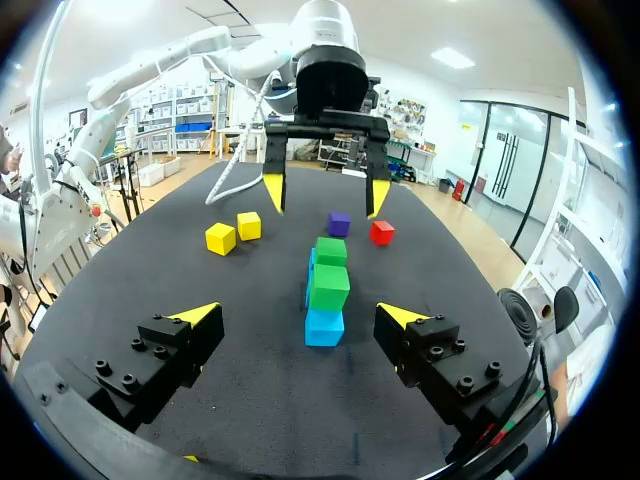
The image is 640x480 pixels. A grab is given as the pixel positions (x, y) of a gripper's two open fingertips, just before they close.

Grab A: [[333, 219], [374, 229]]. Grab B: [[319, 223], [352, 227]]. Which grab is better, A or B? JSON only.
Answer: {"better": "B", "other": "misses"}

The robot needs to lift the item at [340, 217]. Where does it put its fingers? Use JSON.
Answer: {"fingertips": [[322, 219], [352, 238]]}

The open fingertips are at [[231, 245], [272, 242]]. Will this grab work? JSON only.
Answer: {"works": false, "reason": "misses"}

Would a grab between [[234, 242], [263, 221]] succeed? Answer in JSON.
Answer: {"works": false, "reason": "blocked"}

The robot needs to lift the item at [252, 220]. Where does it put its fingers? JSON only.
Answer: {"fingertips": [[231, 232], [265, 228]]}

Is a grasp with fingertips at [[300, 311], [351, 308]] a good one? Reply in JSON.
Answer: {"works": true}

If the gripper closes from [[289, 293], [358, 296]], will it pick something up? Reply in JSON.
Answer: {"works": true}

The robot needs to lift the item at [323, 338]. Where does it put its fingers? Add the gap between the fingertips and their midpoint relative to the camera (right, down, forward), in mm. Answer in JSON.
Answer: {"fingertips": [[297, 305], [353, 309]], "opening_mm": 52, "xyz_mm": [18, 69, 184]}

